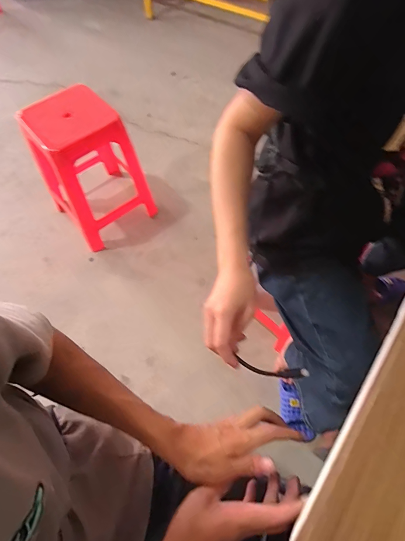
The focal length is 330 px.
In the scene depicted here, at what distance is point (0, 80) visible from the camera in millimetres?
1841

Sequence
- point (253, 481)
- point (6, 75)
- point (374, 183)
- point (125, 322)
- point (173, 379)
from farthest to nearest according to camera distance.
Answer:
point (6, 75), point (125, 322), point (173, 379), point (374, 183), point (253, 481)

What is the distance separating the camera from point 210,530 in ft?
1.056

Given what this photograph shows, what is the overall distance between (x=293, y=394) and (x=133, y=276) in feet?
2.358

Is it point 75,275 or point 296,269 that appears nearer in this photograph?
point 296,269

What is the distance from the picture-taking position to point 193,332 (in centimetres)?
114.2

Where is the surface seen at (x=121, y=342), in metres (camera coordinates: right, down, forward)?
(-0.295, 0.262, 1.180)

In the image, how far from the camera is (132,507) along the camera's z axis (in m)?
0.411

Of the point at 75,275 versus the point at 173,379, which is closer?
the point at 173,379

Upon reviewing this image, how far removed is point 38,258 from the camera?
53.88 inches

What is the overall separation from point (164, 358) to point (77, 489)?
72.8 cm

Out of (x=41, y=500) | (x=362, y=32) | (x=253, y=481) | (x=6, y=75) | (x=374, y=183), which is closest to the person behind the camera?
(x=41, y=500)

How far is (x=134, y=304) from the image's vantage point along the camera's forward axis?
1249 millimetres

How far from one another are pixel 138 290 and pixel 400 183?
0.924 m

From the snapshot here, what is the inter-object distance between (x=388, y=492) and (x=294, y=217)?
0.422 metres

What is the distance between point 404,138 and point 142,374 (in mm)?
942

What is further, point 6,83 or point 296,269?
point 6,83

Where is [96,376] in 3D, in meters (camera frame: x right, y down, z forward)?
(-0.128, 0.129, 0.390)

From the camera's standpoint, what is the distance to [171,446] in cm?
37.5

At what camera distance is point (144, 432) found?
384 mm

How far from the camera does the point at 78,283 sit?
1.283 meters

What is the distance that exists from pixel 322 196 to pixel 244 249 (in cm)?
21.4

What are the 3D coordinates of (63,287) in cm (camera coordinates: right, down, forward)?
(-54.5, 6.8, 128.7)
